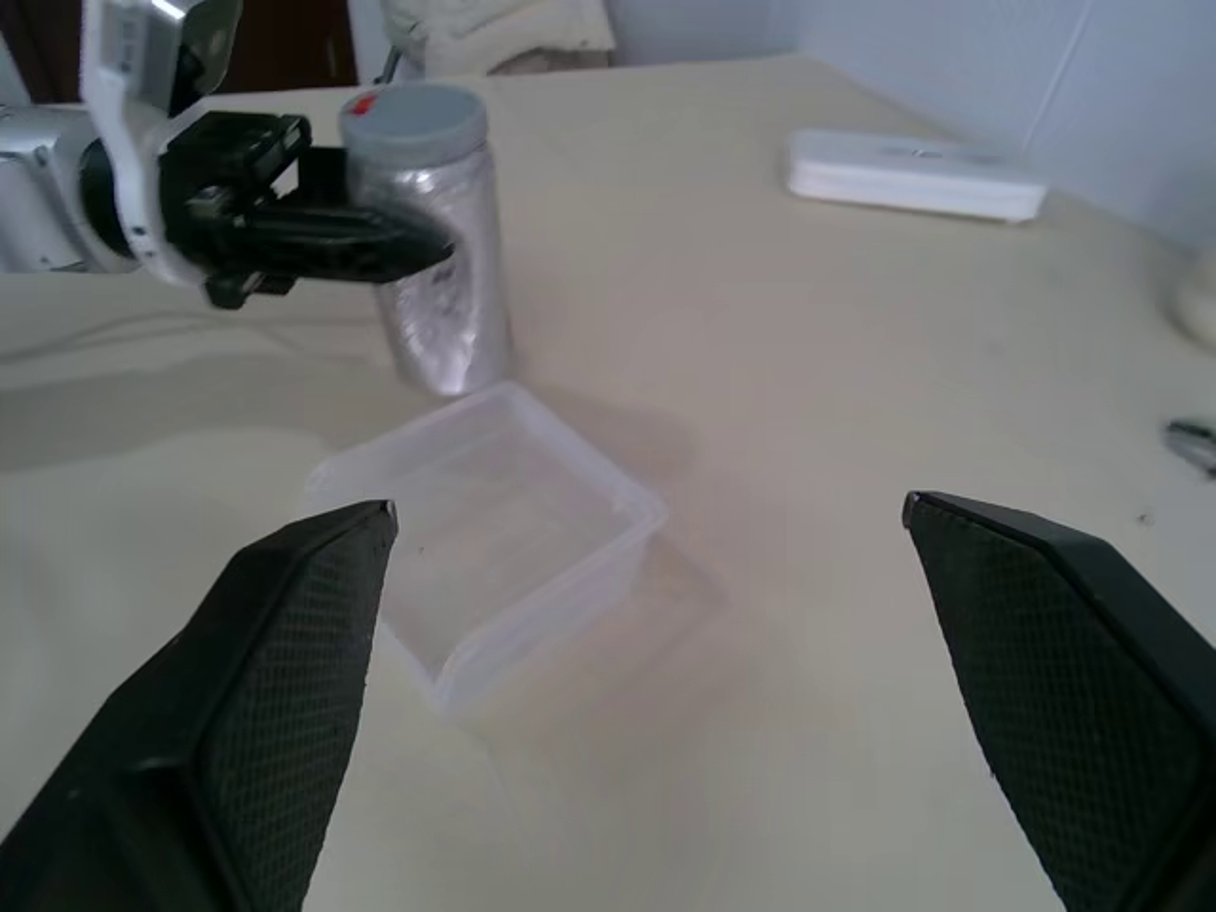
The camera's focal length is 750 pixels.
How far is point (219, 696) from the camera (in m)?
0.059
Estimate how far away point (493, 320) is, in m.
0.367
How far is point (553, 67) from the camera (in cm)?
108.3
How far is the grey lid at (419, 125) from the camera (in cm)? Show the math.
True size: about 5.7 cm
Edge pixels: (341, 125), (487, 125)
Apparent size = 487 - 341 = 146 px
Depth = focal length * true size / apparent size = 750 * 5.7 / 146 = 29.3 cm
